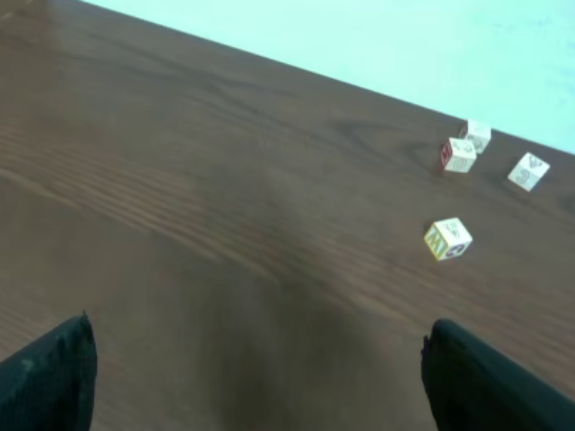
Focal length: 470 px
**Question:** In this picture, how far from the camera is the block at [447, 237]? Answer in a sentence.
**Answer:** The depth at the block at [447, 237] is 47.1cm.

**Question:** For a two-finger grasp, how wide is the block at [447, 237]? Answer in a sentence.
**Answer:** A gripper closing on the block at [447, 237] needs an opening of about 3.9cm.

